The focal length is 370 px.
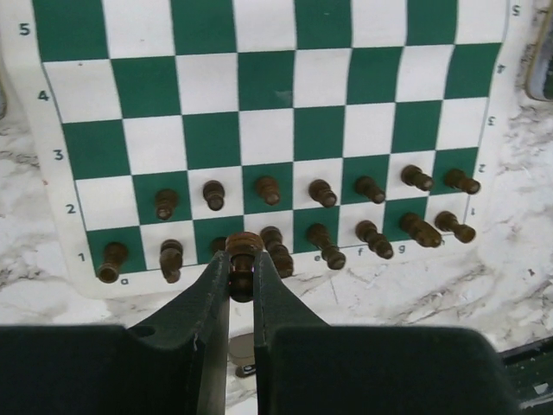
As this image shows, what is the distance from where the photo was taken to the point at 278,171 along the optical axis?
26.7 cm

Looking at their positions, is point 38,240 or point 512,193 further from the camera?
point 512,193

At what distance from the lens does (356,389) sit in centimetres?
3.1

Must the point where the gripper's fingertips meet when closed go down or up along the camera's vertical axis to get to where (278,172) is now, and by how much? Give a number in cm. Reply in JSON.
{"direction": "up", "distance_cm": 4.5}

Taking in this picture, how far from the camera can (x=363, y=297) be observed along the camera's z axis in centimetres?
32.8

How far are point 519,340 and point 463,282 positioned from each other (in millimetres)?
117

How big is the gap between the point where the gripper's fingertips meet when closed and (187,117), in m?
0.129

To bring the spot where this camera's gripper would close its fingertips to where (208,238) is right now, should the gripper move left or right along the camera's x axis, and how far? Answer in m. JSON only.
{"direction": "left", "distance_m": 0.037}

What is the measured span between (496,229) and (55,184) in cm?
35.0

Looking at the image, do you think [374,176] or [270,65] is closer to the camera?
[270,65]

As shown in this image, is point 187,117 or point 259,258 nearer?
point 259,258

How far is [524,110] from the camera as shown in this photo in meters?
0.293

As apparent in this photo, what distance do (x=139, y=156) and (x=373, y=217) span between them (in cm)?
18.0

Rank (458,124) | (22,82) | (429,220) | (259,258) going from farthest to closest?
(429,220) > (458,124) > (22,82) > (259,258)

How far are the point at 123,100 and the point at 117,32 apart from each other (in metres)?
0.038

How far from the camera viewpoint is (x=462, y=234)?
0.941ft

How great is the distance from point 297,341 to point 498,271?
38.0 centimetres

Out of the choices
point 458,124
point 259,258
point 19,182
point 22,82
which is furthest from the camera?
point 458,124

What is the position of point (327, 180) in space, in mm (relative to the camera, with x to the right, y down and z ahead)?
(37, -20, 277)

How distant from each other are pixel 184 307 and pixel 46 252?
0.714ft

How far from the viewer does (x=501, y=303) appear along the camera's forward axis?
368 mm

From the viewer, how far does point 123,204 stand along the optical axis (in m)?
0.252

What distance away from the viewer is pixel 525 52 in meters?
0.274

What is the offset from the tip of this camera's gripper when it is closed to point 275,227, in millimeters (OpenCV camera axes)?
(12, -5, 134)

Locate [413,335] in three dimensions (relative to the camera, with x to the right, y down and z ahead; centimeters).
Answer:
(1.3, 1.2, 3.5)

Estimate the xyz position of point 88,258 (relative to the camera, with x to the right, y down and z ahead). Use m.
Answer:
(-0.135, 0.036, 0.261)

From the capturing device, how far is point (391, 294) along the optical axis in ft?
1.094
